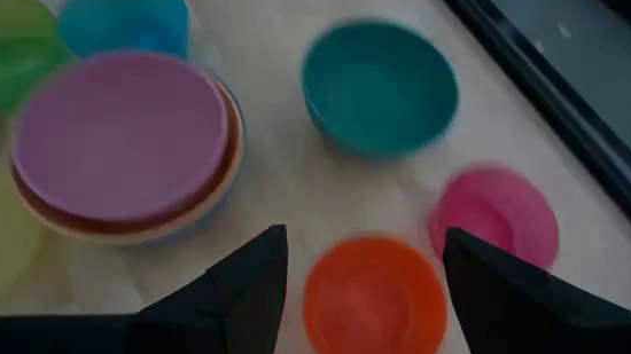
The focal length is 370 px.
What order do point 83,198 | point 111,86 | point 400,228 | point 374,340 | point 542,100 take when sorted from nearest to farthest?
point 83,198 < point 111,86 < point 374,340 < point 400,228 < point 542,100

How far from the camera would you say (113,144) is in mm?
274

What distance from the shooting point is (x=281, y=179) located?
0.378 metres

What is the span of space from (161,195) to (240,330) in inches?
8.45

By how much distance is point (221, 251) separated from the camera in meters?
0.345

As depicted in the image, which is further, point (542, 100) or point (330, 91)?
point (542, 100)

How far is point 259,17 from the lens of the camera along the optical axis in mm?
452

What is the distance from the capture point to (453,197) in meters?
0.386

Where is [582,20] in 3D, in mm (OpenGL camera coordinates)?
(1232, 726, -1675)

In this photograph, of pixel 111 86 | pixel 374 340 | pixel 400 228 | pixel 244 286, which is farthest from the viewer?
pixel 400 228

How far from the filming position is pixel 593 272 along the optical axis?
0.385 meters

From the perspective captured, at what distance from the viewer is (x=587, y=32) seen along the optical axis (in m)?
1.648

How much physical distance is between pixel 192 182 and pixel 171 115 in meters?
0.061

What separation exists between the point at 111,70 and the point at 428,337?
335 millimetres

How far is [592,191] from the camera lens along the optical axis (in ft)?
1.382

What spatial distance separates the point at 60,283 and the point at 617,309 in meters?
0.378

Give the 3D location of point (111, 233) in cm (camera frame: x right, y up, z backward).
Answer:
(-13.8, -3.8, -25.4)

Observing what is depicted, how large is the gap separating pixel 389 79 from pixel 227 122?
204mm

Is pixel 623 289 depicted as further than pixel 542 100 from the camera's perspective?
No

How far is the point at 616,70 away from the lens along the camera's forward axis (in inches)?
62.46

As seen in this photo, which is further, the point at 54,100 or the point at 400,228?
the point at 400,228

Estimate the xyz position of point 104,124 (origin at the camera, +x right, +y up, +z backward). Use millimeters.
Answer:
(-155, 39, -278)

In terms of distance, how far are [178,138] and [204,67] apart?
0.542ft
